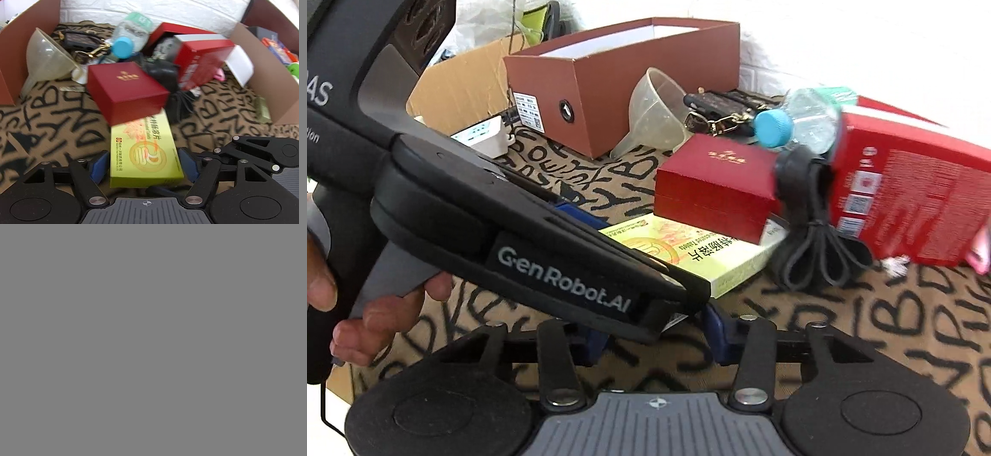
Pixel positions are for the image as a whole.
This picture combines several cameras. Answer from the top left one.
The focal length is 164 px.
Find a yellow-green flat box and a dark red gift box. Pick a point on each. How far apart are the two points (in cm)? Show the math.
Yellow-green flat box: pixel (146, 153), depth ≈ 14.1 cm
Dark red gift box: pixel (126, 89), depth ≈ 15.8 cm
Difference across the image ≈ 6.2 cm
Depth difference = 15.8 - 14.1 = 1.7 cm
Distance = √(difference across the image² + depth difference²) = √(6.2² + 1.7²) = 6.4 cm
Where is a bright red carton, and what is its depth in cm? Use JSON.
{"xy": [201, 60], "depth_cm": 20.5}
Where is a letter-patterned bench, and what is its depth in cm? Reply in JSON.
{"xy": [29, 131], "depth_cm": 15.9}
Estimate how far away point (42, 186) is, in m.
0.06
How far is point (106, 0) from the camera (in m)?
0.34
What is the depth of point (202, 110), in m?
0.26
